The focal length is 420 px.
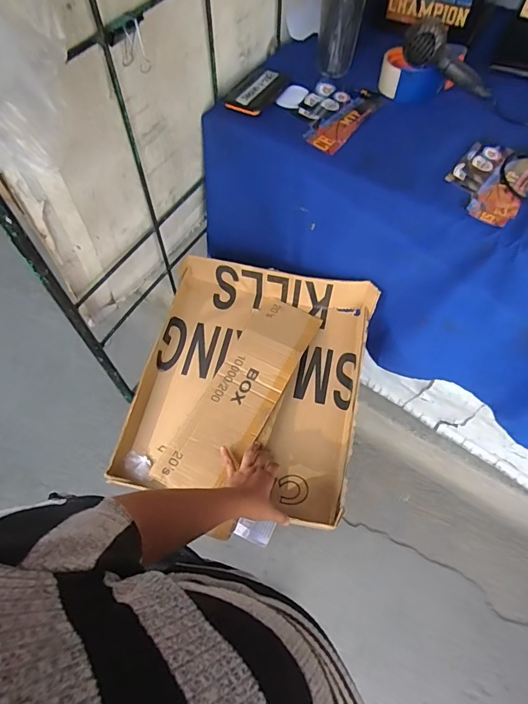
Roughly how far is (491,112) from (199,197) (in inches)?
21.91

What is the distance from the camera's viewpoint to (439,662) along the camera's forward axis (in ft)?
3.671

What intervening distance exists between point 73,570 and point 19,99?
45.1 centimetres

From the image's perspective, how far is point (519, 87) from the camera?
766 millimetres

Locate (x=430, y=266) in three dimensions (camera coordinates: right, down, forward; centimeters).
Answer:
(28.1, -14.5, 71.5)

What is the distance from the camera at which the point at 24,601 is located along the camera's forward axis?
6.16 inches

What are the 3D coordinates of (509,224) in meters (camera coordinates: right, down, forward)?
(0.352, -0.183, 0.608)

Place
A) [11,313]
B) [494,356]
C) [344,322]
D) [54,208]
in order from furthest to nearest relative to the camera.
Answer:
[11,313]
[344,322]
[494,356]
[54,208]

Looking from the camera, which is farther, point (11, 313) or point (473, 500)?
point (11, 313)

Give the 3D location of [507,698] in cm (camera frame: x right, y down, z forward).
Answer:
(63.8, 91.0, 111.3)

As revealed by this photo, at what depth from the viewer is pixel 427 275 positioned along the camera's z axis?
29.00 inches

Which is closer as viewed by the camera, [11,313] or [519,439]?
[519,439]

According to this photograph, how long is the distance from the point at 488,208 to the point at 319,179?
0.272m

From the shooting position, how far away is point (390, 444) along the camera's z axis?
4.573 feet

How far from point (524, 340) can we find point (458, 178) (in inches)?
11.65

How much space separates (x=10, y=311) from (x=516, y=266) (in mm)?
1901

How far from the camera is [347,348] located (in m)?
0.876

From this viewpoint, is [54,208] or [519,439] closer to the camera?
[54,208]

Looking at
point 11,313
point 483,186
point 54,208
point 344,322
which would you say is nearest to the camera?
point 54,208

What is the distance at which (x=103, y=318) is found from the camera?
2.759ft

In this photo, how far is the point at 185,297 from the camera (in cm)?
90.5

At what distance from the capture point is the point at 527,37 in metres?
0.743

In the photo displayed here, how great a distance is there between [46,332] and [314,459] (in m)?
1.486
